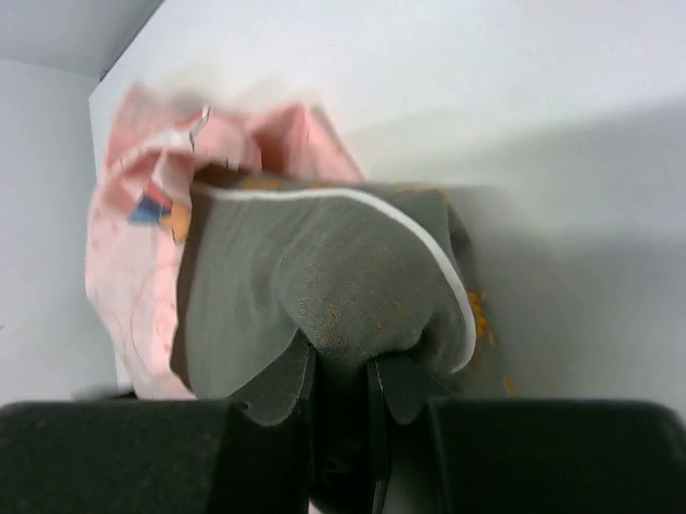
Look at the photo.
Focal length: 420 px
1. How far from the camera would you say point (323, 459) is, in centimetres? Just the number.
9.9
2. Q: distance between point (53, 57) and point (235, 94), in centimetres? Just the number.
51.7
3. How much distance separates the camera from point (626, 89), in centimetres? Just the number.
13.4
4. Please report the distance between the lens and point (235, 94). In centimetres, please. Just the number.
32.1
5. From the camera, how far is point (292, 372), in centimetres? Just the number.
9.4
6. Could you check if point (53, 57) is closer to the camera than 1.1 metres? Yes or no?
yes
